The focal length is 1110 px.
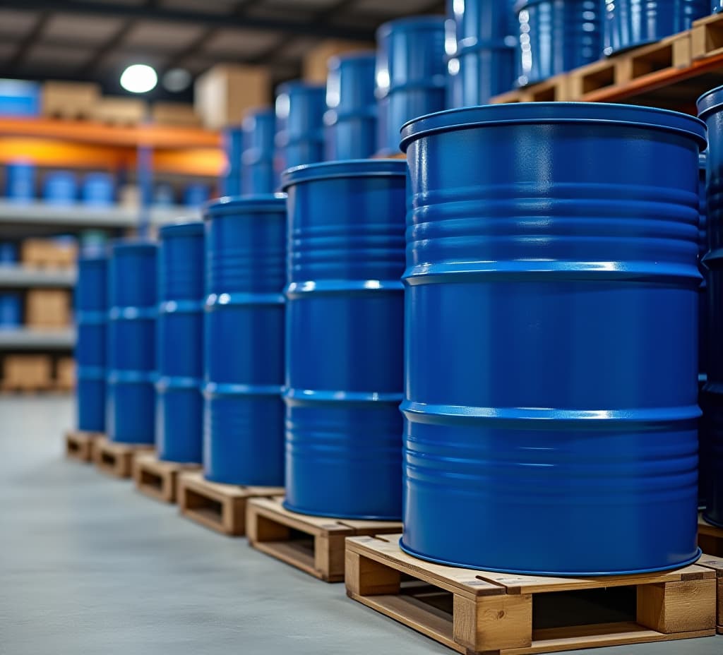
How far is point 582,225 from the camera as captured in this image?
2.66 m

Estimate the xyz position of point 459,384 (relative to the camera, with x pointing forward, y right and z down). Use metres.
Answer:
(2.74, 0.24, 0.14)

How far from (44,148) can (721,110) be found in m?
13.1

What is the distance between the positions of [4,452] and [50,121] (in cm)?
797

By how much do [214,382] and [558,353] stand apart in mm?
2064

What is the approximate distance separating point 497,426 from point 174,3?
41.9 ft

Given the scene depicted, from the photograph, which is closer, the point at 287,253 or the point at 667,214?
the point at 667,214

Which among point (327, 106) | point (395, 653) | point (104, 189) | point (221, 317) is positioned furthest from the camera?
point (104, 189)

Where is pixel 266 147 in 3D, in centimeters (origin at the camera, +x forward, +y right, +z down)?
(904, -77, -147)

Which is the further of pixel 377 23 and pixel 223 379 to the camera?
pixel 377 23

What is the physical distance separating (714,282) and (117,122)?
41.4ft

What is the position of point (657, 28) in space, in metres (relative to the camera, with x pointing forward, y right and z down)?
(3.86, 1.03, -1.04)

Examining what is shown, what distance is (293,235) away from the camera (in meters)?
3.70

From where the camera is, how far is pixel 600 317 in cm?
265

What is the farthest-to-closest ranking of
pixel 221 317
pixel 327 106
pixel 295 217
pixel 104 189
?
pixel 104 189 → pixel 327 106 → pixel 221 317 → pixel 295 217

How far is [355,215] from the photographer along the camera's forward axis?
11.5ft

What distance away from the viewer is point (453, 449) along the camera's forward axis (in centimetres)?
277

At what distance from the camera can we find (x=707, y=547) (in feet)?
10.1

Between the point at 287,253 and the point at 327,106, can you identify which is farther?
the point at 327,106

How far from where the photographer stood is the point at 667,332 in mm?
2725

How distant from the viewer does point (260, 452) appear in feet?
14.1

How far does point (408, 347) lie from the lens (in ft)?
9.65

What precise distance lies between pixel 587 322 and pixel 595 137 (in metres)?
0.45
